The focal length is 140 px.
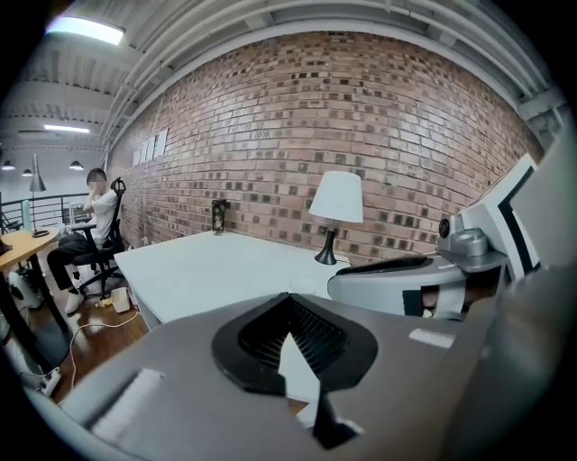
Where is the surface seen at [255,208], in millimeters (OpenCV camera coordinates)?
(-188, -119, 766)

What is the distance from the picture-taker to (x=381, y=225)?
1.949 feet

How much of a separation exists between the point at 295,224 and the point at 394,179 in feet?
1.82

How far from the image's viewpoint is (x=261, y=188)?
0.74 meters

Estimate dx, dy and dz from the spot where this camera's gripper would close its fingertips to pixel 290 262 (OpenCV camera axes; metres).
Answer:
(0.002, 0.081, 0.425)

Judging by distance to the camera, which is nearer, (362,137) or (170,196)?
(362,137)

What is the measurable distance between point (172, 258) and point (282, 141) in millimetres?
749

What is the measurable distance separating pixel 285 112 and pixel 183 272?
902 mm

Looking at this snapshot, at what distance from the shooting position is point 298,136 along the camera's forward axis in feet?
2.10

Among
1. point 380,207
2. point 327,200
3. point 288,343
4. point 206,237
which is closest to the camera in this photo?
point 288,343

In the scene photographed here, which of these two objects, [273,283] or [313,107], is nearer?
[273,283]

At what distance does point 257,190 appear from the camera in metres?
0.75

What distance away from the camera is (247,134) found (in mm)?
714

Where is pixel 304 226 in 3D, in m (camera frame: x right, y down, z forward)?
(0.084, -0.013, 0.705)

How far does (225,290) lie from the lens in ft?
1.03

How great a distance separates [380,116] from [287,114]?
1.652 feet

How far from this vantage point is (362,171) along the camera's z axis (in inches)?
22.94

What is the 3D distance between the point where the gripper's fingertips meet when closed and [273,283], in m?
0.30

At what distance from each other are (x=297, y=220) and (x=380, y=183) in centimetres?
45.8

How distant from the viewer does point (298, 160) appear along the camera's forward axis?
660mm

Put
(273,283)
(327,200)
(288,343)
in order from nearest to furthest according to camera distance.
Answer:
1. (288,343)
2. (273,283)
3. (327,200)

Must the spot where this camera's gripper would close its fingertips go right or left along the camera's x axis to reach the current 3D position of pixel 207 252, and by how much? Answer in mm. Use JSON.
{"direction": "left", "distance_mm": 334}

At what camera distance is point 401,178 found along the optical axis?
0.53 metres

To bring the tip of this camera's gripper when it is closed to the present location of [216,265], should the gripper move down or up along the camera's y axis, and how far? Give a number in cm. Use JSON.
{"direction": "down", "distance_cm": 7.1}

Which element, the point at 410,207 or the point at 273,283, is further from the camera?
the point at 410,207

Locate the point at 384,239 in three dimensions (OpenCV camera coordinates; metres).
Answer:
(0.483, 0.051, 0.598)

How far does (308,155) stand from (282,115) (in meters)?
0.30
